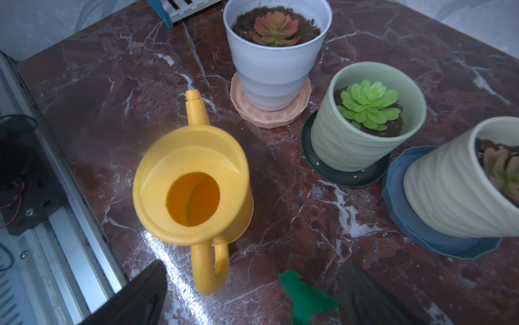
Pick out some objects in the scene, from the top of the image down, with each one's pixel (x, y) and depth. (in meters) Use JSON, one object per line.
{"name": "red succulent plant", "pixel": [274, 29], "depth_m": 0.227}
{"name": "white flower pot", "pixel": [270, 78], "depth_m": 0.229}
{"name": "green succulent plant", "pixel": [367, 104], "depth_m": 0.206}
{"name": "pink saucer", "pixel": [259, 117], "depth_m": 0.306}
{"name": "white flower pot", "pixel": [342, 146], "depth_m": 0.215}
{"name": "yellow watering can", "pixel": [196, 172], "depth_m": 0.154}
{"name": "blue saucer", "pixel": [399, 210], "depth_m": 0.242}
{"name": "green plastic object", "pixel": [307, 301], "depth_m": 0.209}

